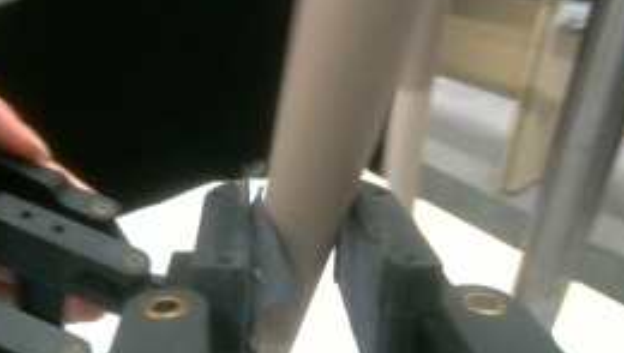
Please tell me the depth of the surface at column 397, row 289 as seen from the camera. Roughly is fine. About 0.07 meters from the camera.
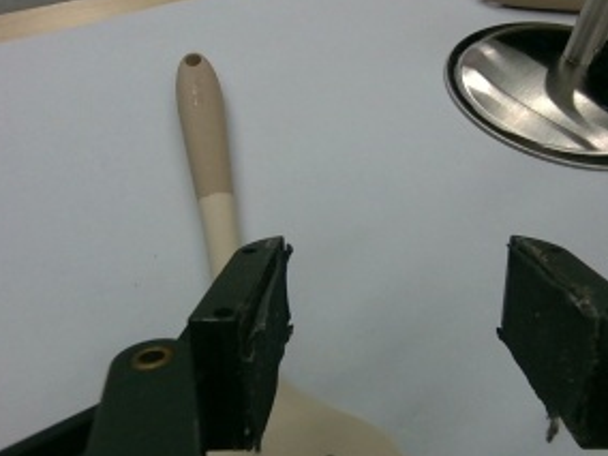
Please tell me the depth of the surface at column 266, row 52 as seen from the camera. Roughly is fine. About 0.29 meters from the camera.
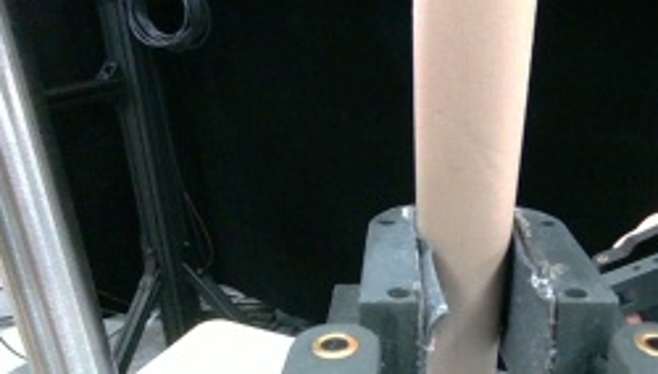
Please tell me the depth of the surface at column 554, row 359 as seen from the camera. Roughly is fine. About 0.07 meters from the camera.
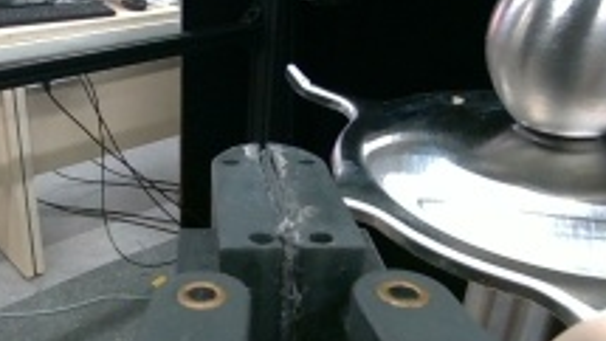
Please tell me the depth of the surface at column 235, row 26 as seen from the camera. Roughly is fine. About 1.31 meters from the camera.
